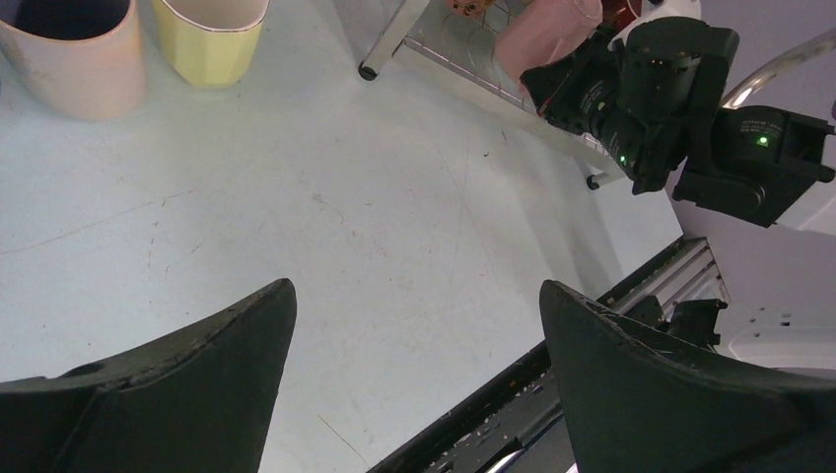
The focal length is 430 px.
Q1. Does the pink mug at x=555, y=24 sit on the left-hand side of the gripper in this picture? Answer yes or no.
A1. No.

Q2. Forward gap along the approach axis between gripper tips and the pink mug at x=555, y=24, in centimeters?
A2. Close to 39.5 centimeters.

